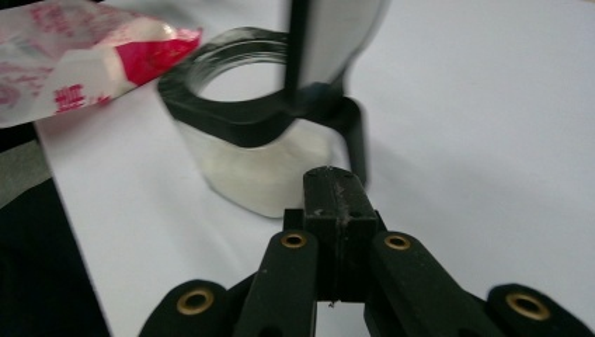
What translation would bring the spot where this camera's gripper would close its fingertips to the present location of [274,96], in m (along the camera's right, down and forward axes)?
(-0.019, -0.038, 0.019)

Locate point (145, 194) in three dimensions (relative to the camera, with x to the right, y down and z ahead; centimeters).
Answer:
(-10.6, 1.8, 21.1)

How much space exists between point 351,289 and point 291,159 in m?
0.14

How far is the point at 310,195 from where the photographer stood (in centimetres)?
8.7

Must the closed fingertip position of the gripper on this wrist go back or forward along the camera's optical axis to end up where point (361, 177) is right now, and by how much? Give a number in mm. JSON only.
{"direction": "forward", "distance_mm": 48}

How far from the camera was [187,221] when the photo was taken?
19.3 cm

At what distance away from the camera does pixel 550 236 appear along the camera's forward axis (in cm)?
16.3

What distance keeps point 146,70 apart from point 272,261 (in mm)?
296

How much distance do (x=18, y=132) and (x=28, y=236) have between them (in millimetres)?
1084

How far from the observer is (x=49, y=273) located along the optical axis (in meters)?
0.29

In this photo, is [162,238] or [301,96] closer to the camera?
[301,96]

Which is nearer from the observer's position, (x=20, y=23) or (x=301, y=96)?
(x=301, y=96)

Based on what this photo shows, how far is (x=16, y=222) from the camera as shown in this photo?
1.080ft

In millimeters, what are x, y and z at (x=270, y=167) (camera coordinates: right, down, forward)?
(-18, 0, 210)

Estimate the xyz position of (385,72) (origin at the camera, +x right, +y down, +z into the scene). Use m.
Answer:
(0.080, -0.087, 0.275)

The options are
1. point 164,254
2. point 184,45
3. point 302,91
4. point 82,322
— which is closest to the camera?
point 302,91

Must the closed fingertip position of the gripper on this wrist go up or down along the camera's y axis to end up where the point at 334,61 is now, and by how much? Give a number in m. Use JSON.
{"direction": "up", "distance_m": 0.044}

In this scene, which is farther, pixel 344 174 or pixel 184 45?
pixel 184 45

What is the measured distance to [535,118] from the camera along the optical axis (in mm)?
219

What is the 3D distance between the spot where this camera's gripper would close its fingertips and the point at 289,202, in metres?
0.08

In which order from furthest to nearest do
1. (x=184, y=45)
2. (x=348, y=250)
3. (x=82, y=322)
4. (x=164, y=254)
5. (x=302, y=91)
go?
(x=184, y=45) → (x=82, y=322) → (x=164, y=254) → (x=302, y=91) → (x=348, y=250)

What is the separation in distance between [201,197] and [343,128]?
4.57 inches

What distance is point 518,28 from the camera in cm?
29.9

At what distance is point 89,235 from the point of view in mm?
194

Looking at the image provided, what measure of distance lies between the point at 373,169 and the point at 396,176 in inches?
0.60

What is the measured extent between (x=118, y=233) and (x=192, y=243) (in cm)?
5.2

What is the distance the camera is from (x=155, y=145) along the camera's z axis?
24.3 cm
